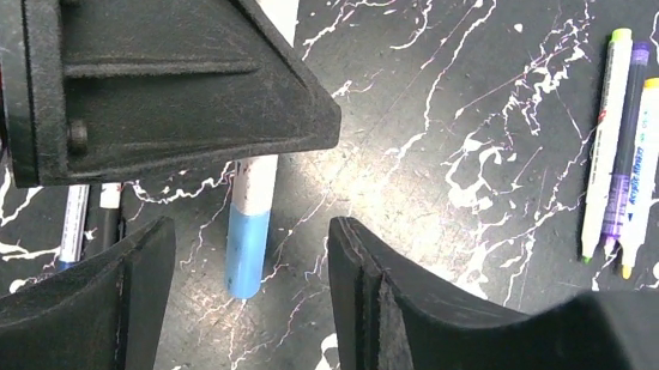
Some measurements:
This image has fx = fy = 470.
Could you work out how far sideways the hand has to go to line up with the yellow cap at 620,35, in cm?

right: 20.3

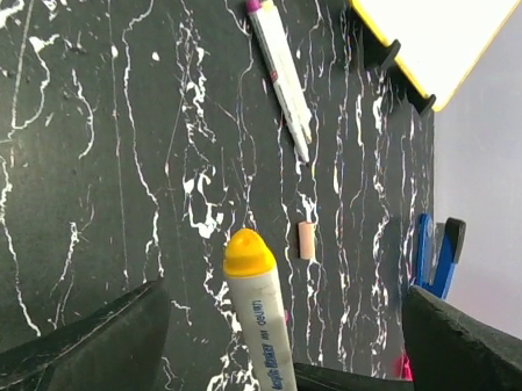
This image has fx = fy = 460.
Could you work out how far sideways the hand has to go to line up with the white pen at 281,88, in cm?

left: 0.5

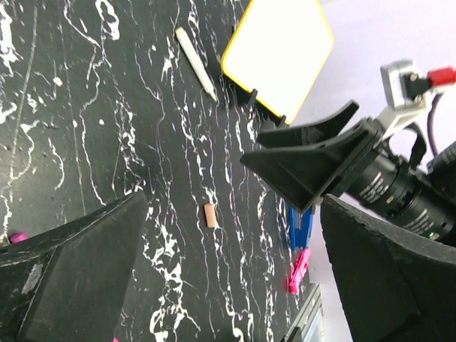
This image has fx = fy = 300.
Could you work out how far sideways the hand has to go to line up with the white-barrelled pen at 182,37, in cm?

left: 7.0

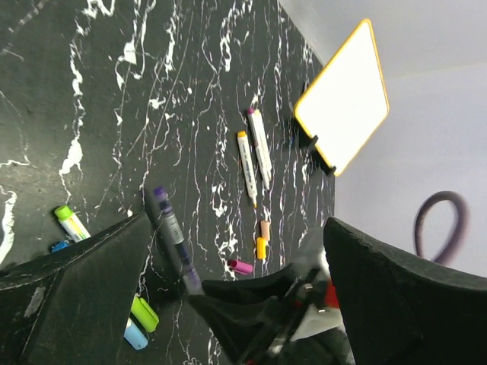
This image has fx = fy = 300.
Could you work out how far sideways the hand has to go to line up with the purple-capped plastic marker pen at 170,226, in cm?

left: 6.7

